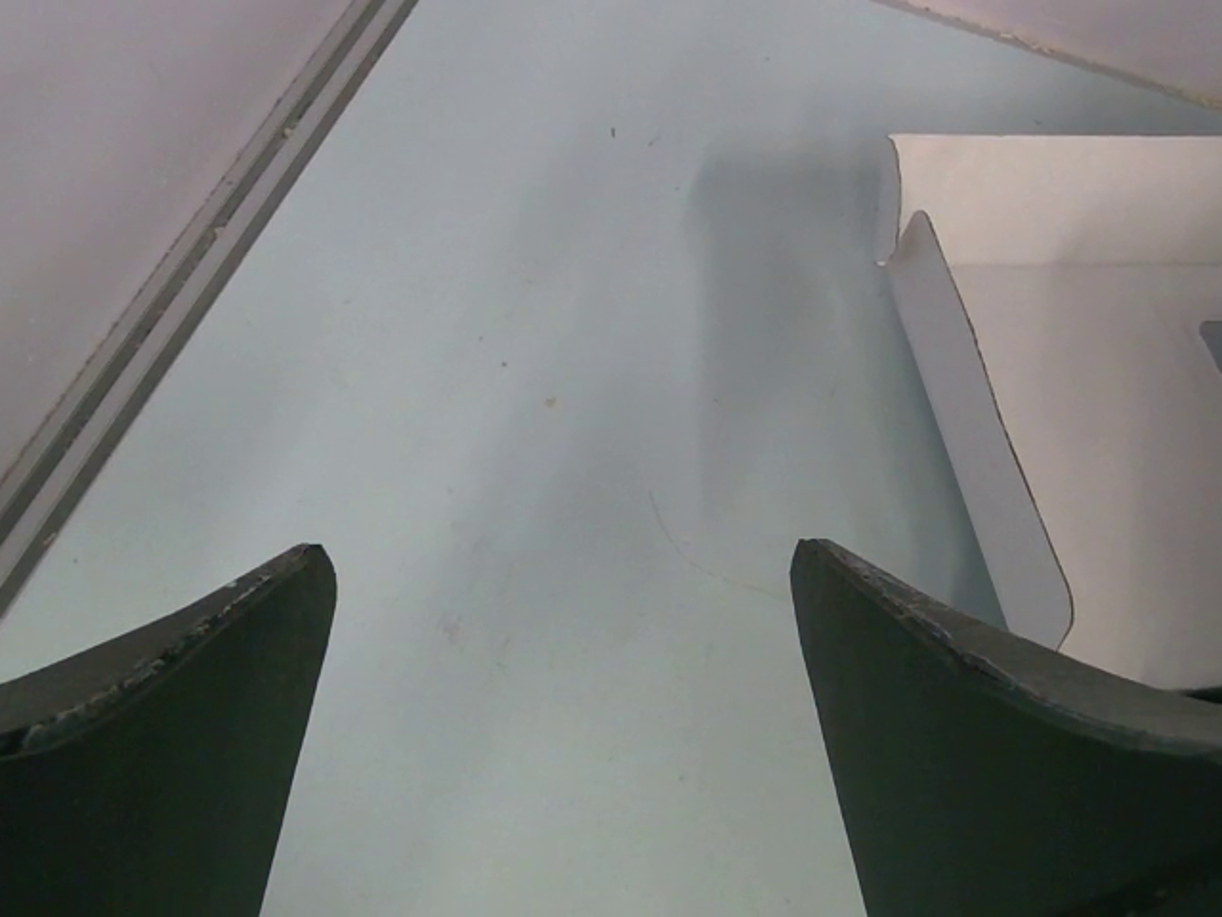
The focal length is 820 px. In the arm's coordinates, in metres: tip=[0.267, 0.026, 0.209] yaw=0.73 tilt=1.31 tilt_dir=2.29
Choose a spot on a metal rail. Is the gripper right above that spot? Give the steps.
Metal rail: at (136, 365)
Where the gripper would land: (533, 717)
Gap right in the picture ≈ -0.202 m
Gap up in the picture ≈ 0.172 m
Picture right, in the arm's axes = (cos(yaw), sin(yaw)) = (cos(0.73), sin(0.73)) = (0.745, 0.667)
Picture up, in the arm's axes = (-sin(yaw), cos(yaw)) = (-0.667, 0.745)
Move = gap right * picture right + gap up * picture up = -0.202 * (0.745, 0.667) + 0.172 * (-0.667, 0.745) = (-0.265, -0.007) m
Goal = tip + move = (0.267, 0.026) + (-0.265, -0.007) = (0.002, 0.019) m
Distance to move = sqrt((-0.265)^2 + (-0.007)^2) = 0.265 m
Lined up (within 0.02 m)? 0.265 >= 0.02, so no
